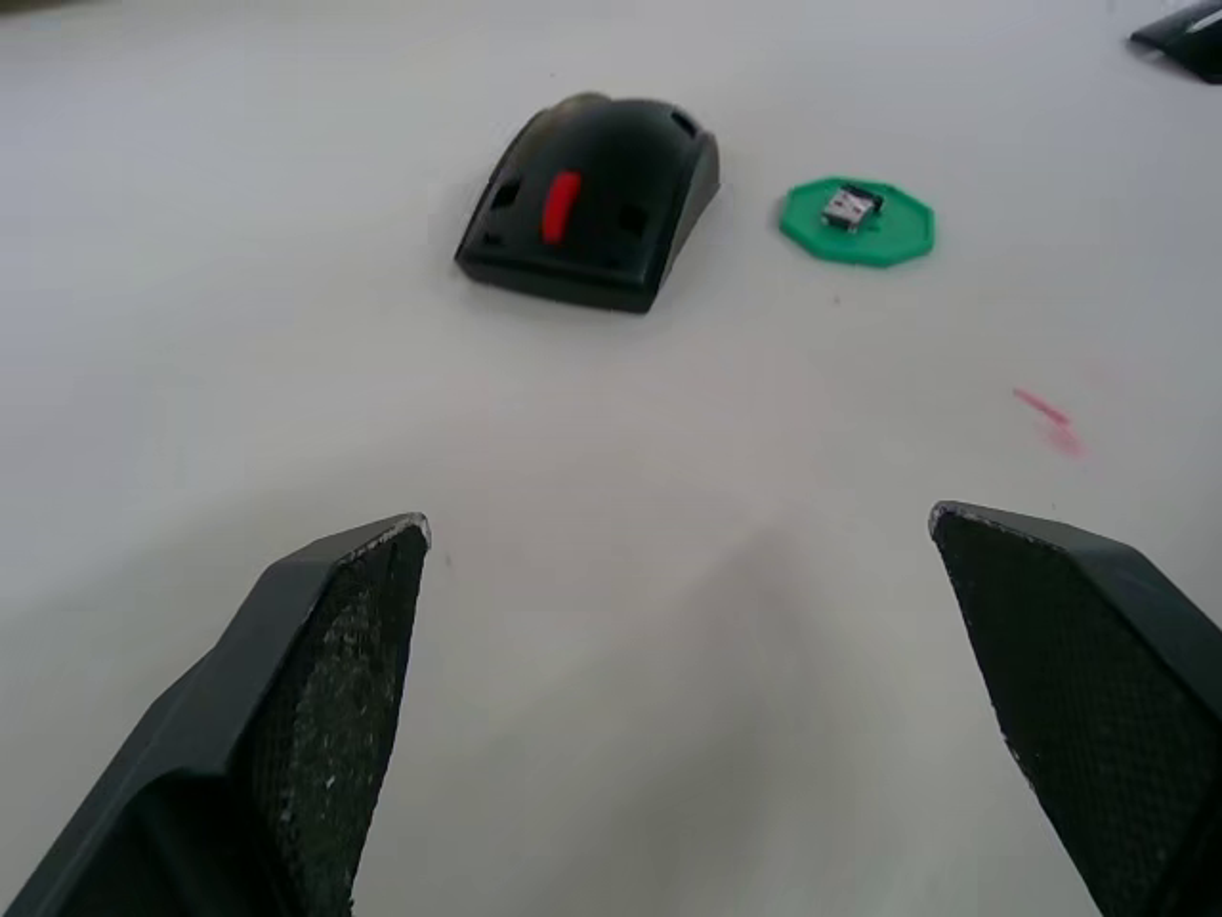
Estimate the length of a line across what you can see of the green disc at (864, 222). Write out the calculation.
True size ≈ 4.6 cm
Opposite edges: (783, 211), (934, 232)
Apparent size = sqrt((934 - 783)^2 + (232 - 211)^2) = 152 px
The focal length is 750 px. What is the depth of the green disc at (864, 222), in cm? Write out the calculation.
Distance = focal length * true size / apparent size = 750 * 4.6 / 152 = 22.7 cm
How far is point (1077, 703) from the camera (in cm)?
7.2
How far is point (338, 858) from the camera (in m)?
0.068
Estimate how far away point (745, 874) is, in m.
0.109
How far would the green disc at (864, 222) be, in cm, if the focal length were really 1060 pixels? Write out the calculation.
Distance = focal length * true size / apparent size = 1060 * 4.6 / 152 = 32.1 cm
